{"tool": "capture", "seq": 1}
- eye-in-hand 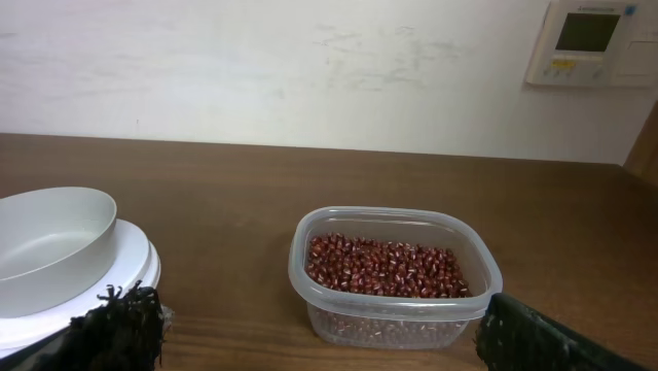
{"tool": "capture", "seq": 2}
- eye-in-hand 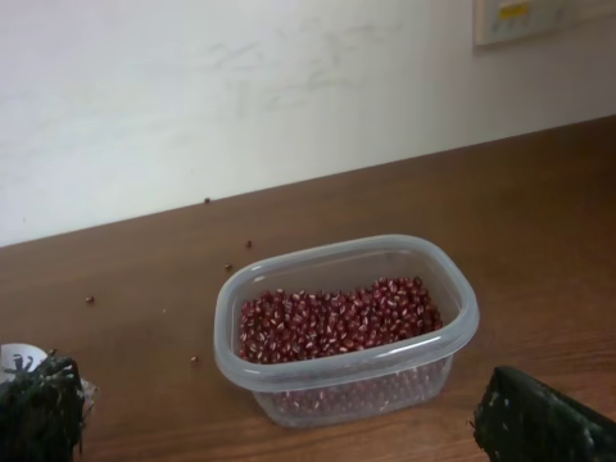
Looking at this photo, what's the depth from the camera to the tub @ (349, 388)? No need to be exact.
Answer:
around 24cm
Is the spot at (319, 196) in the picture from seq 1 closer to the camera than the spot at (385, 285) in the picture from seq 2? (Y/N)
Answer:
N
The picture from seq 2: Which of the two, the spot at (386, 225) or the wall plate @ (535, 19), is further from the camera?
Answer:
the wall plate @ (535, 19)
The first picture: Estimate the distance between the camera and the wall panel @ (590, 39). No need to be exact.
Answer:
around 54cm
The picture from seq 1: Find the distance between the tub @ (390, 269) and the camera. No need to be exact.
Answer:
around 28cm
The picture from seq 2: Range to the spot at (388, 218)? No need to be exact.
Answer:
around 49cm
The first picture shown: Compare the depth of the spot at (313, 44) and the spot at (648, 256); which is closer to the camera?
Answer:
the spot at (648, 256)
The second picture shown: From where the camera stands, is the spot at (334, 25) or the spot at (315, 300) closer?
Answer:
the spot at (315, 300)
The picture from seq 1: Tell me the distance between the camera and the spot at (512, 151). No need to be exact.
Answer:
around 64cm
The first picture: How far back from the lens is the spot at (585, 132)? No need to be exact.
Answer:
around 62cm
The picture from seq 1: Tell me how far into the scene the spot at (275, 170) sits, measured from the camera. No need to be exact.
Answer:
around 55cm
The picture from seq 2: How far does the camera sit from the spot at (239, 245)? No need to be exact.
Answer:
around 50cm
